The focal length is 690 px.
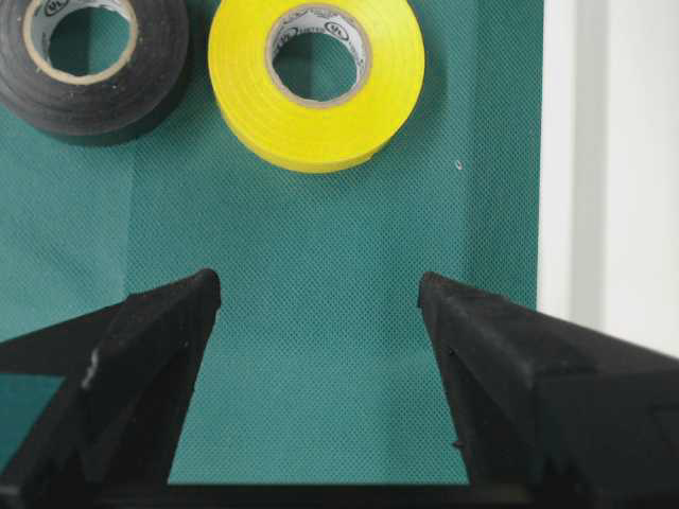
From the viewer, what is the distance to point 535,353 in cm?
9.7

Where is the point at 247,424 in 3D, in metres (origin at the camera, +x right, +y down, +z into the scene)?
(-0.031, 0.056, 0.241)

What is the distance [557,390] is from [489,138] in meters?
0.18

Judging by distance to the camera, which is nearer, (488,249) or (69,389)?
(69,389)

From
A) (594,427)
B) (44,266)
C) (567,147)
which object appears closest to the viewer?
(594,427)

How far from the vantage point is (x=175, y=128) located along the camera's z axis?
0.24 metres

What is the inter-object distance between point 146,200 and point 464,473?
14.8 cm

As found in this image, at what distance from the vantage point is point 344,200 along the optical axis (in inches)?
9.80

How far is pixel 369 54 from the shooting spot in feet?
0.77

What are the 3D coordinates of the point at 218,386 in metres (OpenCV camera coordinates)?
(-0.041, 0.043, 0.241)

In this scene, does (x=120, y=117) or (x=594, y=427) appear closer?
(x=594, y=427)

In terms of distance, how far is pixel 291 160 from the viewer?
9.11 inches

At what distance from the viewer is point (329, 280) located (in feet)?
0.81

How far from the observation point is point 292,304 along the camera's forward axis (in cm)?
24.5

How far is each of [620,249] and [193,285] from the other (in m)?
0.18

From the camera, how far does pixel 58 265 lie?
23.8 centimetres

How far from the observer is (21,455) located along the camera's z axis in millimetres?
77

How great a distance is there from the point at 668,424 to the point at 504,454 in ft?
0.14

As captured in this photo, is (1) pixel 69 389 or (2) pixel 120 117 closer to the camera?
(1) pixel 69 389

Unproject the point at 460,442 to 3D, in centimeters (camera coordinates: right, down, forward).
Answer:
(2.3, 3.3, 12.9)

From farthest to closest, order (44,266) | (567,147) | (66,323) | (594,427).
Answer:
(44,266) > (567,147) > (66,323) > (594,427)

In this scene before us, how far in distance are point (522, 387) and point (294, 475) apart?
0.529ft

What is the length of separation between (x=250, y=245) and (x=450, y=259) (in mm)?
72
